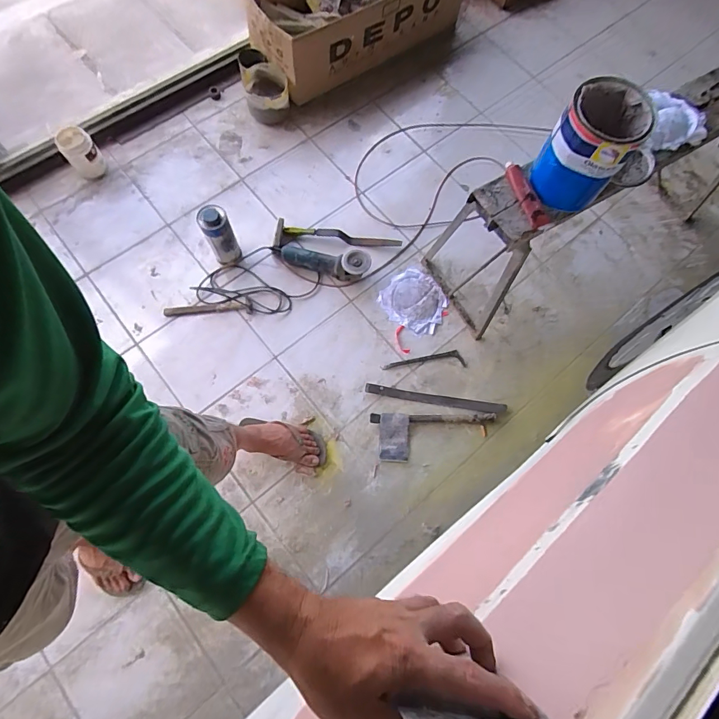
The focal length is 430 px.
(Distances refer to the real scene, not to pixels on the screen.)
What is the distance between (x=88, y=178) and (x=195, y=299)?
673mm

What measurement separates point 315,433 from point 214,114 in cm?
138.3

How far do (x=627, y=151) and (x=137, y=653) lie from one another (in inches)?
63.28

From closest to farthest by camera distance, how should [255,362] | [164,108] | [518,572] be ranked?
[518,572] → [255,362] → [164,108]

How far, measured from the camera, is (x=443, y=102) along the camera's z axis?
1.794 metres

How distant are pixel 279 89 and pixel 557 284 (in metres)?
1.268

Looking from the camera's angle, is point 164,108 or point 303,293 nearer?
point 303,293

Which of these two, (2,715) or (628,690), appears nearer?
(628,690)

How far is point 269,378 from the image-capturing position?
1.346 meters

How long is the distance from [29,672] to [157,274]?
1155 mm

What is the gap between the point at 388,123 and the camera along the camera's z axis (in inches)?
69.99

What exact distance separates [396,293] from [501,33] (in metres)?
1.437

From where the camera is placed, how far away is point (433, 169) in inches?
65.41

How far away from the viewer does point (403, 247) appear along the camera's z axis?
4.980 ft

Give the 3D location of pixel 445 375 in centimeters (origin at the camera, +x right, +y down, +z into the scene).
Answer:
(27.5, 5.3, 136.8)

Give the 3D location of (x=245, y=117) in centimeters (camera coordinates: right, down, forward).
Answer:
(-45.7, -97.2, 172.6)

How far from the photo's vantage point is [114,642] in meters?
1.099

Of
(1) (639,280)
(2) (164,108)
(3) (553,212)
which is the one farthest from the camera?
(2) (164,108)

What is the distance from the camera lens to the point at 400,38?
1803mm

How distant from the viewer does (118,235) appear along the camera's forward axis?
5.331 feet

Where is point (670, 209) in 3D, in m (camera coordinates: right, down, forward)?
(1.196, -0.578, 1.654)

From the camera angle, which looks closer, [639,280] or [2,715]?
[2,715]

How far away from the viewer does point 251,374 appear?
1.350 metres
